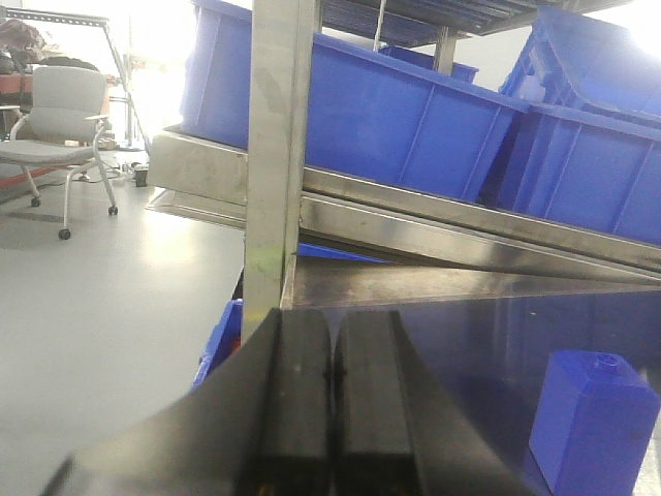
200 cm: is the surface at 590,43 farther than that from the camera? Return a boolean.
Answer: False
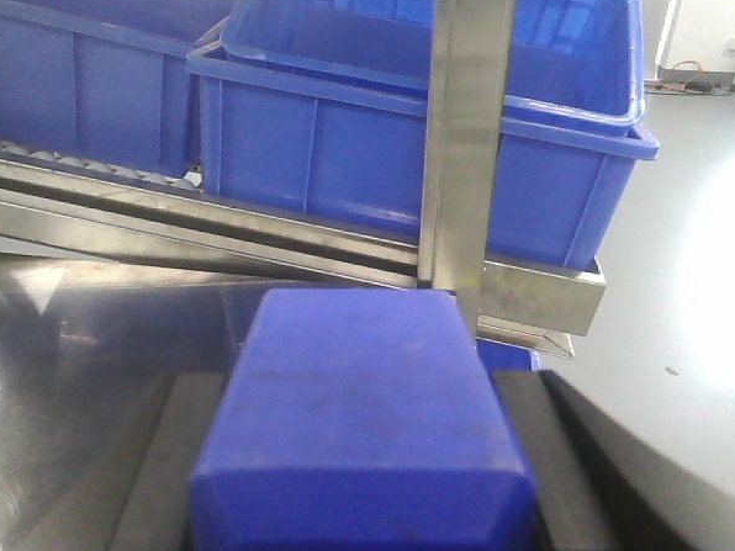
100 cm: is the surface at 632,89 farther than that from the camera? Return a boolean.
Answer: False
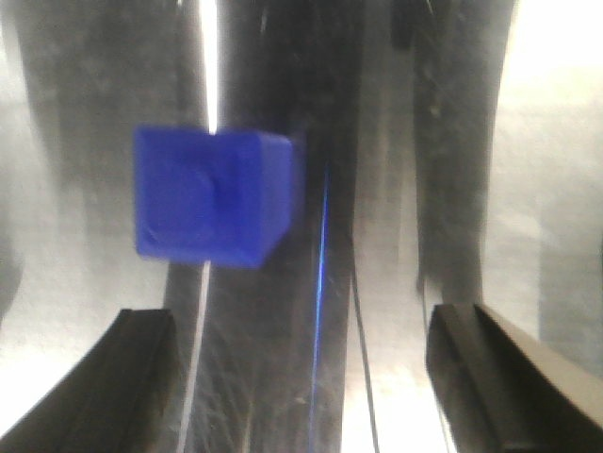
40 cm: is the surface at 567,52 farther than that from the camera? Return a boolean.
Answer: False
